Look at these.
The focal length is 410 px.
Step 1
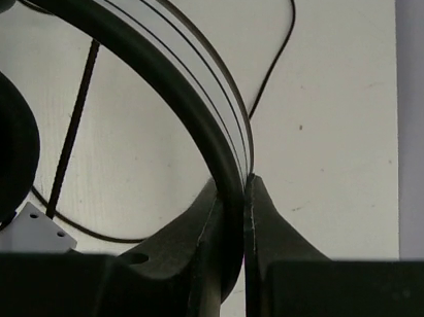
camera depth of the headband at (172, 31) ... 11.7 cm
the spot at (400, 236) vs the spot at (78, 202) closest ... the spot at (78, 202)
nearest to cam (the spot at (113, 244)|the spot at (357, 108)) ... the spot at (113, 244)
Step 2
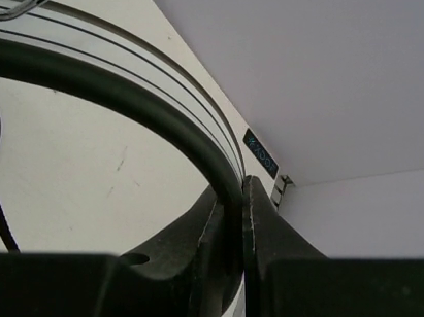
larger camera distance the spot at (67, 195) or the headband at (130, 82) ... the spot at (67, 195)
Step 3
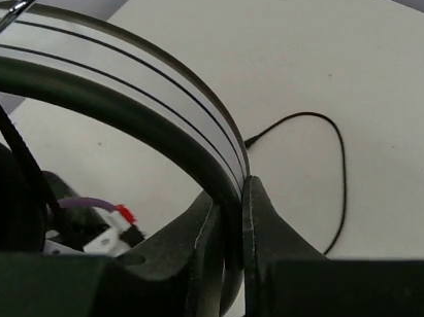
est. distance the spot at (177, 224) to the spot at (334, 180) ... 46.9 cm
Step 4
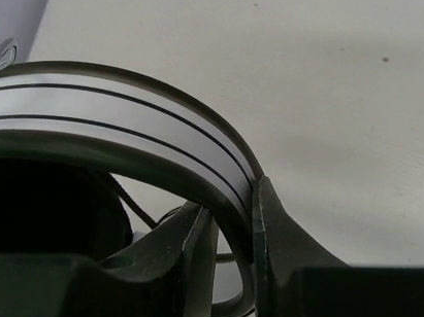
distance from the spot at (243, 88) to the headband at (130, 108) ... 46.0 cm
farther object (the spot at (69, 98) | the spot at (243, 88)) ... the spot at (243, 88)
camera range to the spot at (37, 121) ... 10.7 cm
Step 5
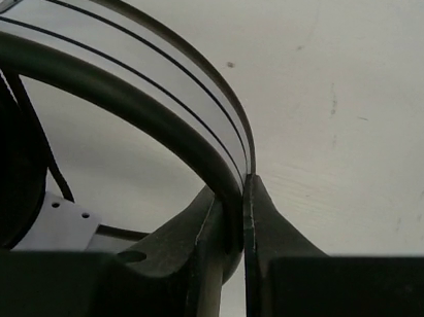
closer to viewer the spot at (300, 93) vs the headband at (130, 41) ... the headband at (130, 41)
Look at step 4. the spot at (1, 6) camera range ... 82.8 cm
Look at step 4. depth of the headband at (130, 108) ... 11.0 cm
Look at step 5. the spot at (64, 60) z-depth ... 9.4 cm
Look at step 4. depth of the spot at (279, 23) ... 54.1 cm
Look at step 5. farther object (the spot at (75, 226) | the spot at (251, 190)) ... the spot at (75, 226)
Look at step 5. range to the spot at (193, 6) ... 40.2 cm
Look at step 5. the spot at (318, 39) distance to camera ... 40.3 cm
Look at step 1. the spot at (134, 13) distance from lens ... 10.9 cm
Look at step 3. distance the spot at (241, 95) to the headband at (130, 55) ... 56.2 cm
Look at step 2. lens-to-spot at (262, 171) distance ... 71.9 cm
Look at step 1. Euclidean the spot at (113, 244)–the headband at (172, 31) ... 35.3 cm
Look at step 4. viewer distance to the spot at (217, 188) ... 11.6 cm
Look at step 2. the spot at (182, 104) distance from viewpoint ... 10.7 cm
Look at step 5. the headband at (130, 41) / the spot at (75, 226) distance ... 29.1 cm
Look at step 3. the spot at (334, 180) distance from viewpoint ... 53.3 cm
